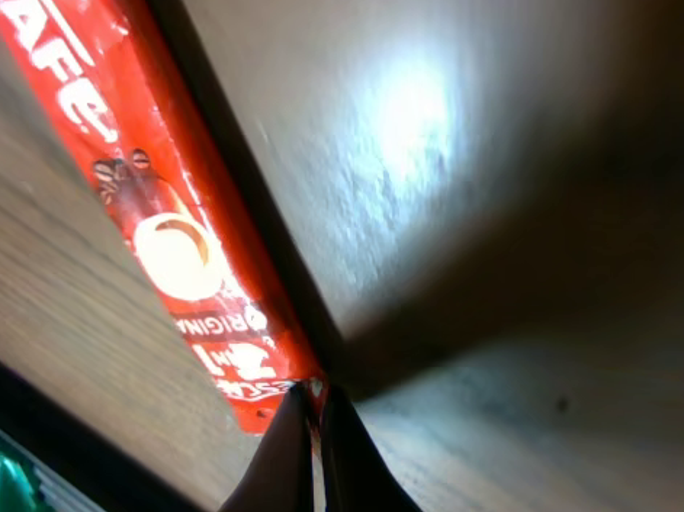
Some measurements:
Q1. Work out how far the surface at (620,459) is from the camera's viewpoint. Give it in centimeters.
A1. 7.4

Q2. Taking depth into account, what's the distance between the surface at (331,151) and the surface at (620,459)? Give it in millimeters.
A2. 63

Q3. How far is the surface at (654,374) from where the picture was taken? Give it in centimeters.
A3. 6.5

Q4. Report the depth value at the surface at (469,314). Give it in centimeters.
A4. 7.2

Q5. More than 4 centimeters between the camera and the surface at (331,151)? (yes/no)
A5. Yes.

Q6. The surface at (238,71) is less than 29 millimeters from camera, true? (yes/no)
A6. No.

